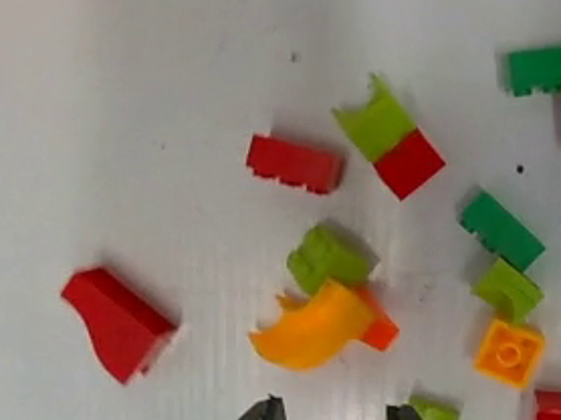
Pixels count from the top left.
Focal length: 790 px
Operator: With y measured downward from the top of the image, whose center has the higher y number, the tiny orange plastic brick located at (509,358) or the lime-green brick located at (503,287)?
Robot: The tiny orange plastic brick
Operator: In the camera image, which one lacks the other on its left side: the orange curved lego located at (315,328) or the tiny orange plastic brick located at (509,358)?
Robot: The orange curved lego
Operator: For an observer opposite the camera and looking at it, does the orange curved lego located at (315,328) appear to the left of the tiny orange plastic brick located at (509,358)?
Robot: No
